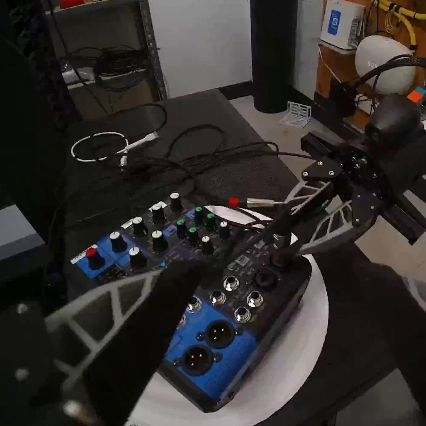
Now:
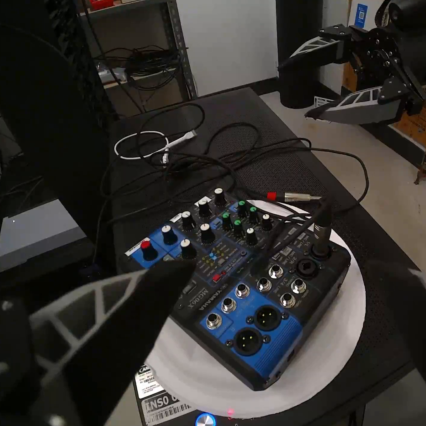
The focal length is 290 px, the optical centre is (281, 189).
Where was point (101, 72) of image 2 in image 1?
[66, 72]
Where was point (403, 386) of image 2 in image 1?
[373, 396]
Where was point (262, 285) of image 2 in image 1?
[216, 298]
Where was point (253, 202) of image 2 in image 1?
[213, 208]
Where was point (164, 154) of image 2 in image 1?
[123, 156]
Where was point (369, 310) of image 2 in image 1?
[331, 324]
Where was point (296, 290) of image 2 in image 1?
[252, 304]
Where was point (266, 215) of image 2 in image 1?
[224, 222]
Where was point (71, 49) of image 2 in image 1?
[32, 46]
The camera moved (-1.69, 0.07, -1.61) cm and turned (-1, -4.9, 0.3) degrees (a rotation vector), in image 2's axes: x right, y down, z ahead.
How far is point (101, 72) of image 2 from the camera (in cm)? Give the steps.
Match in image 1: (66, 72)
Lens distortion: too large to triangulate
Depth by eye ~ 127.2 cm
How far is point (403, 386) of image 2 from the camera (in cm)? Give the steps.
Match in image 1: (373, 396)
Lens distortion: too large to triangulate
Depth by eye ~ 75.2 cm
